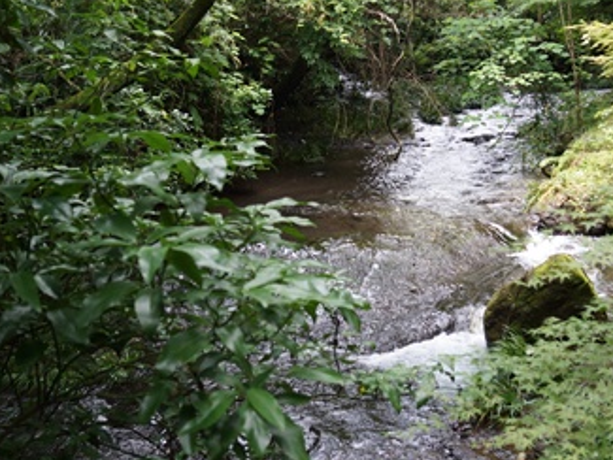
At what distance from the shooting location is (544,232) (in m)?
8.99

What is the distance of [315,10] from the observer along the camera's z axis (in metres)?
11.1

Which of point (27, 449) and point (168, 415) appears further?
point (27, 449)

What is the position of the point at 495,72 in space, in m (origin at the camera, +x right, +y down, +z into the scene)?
(3.12, -2.60, 11.59)

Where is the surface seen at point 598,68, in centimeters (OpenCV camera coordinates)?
(639, -351, 1511)

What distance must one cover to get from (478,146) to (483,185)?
8.63 ft

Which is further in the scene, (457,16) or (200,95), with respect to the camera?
(457,16)

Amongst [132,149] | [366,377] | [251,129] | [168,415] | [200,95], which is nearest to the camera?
[168,415]

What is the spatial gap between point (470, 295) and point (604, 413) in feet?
15.0

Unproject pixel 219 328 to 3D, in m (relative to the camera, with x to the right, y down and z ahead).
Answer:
(-0.15, 0.17, 1.34)

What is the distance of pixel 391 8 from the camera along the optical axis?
38.5 ft

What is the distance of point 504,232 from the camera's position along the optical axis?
356 inches

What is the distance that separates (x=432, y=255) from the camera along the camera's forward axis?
27.8 feet

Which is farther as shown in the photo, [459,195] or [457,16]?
[457,16]

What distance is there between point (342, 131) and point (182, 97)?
5.64 meters

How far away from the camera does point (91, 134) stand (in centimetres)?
158

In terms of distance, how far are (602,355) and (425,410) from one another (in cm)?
296

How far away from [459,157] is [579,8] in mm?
3861

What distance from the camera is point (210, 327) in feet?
4.63

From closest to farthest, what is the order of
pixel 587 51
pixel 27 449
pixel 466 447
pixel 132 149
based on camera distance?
pixel 27 449
pixel 132 149
pixel 466 447
pixel 587 51

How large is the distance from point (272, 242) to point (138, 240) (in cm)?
38

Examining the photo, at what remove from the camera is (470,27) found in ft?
40.8

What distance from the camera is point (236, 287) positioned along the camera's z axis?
138 centimetres
